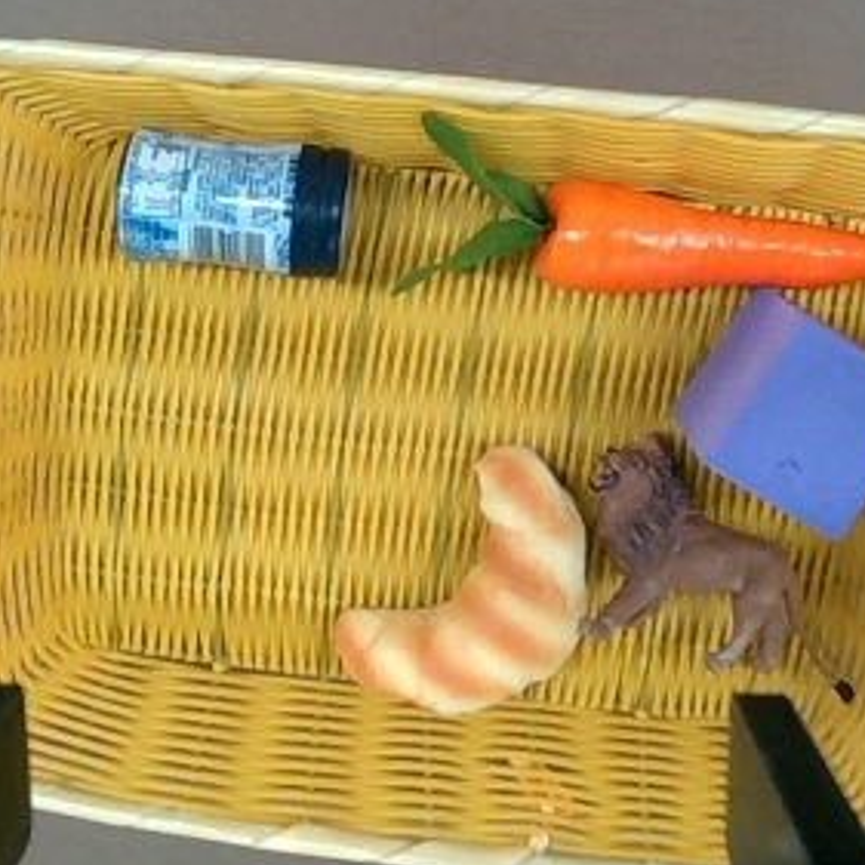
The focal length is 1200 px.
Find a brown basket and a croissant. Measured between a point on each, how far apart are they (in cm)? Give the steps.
Brown basket: at (186, 463), depth ~ 47.9 cm
Croissant: at (450, 657), depth ~ 46.3 cm
Difference in the image plane ~ 12.9 cm
Depth difference = 47.9 - 46.3 = 1.6 cm
Distance = sqrt(difference in the image plane**2 + depth difference**2) = sqrt(12.9**2 + 1.6**2) = 13.0 cm
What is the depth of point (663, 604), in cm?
48.0
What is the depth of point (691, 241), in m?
0.432
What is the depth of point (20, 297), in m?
0.447
